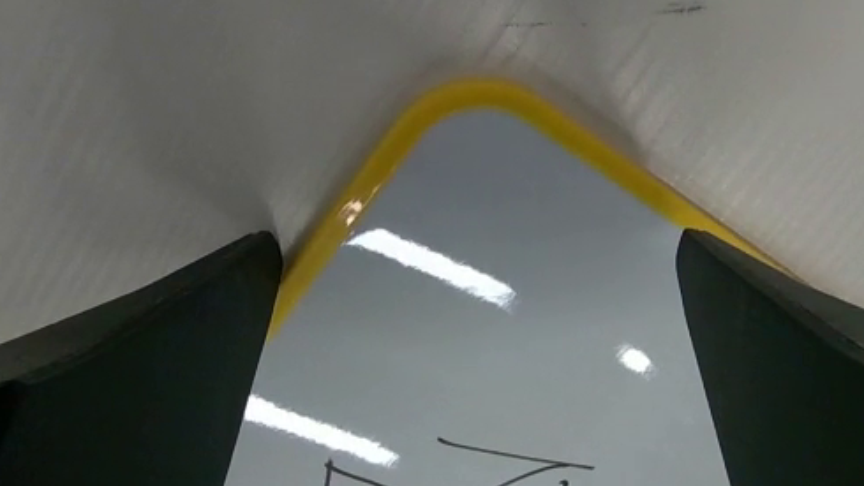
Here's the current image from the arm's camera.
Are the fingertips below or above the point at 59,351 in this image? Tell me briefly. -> The fingertips appear above the point at 59,351 in the image.
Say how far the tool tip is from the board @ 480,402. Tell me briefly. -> 5.4 centimetres from the fingertips.
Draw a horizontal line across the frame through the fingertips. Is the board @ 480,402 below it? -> Yes.
